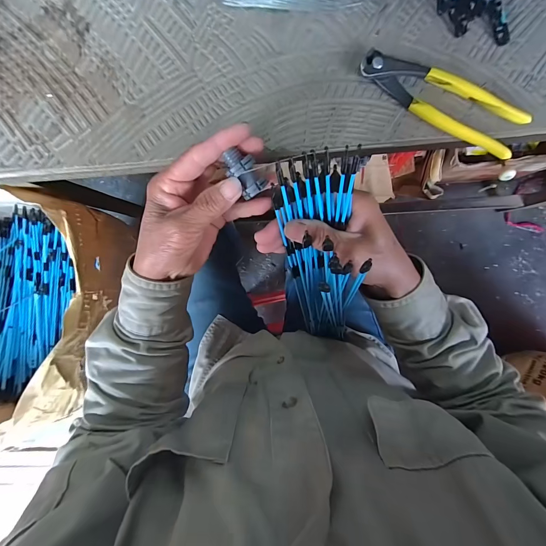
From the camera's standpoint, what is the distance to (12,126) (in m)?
0.31

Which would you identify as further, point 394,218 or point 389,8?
point 394,218

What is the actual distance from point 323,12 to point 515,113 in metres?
0.21

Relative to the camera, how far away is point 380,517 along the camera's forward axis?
0.15 metres

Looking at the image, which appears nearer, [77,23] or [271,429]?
[271,429]

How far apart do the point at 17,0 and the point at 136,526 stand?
1.648 ft

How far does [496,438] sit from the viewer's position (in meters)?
0.22

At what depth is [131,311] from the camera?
0.26m

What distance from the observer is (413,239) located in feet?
3.28

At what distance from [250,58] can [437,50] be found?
18.9 cm

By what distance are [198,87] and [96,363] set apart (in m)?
0.29

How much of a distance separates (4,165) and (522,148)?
112.6cm

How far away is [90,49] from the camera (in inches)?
12.11

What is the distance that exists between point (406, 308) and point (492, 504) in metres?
0.14

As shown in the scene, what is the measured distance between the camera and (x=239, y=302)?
21.85 inches

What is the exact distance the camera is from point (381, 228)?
0.758ft

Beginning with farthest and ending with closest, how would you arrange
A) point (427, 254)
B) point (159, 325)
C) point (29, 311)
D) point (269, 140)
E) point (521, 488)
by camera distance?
point (427, 254) > point (29, 311) > point (269, 140) > point (159, 325) > point (521, 488)

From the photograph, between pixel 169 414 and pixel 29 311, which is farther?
pixel 29 311

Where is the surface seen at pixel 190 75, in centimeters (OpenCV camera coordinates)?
(-8.7, -20.9, 30.4)

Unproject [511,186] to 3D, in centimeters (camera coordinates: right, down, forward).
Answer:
(78.5, -28.9, 96.0)

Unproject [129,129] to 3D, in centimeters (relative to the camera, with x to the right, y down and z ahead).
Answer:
(-15.2, -15.2, 30.8)

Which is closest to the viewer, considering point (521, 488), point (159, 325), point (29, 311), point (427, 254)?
point (521, 488)

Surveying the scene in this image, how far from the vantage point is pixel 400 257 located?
0.25 metres
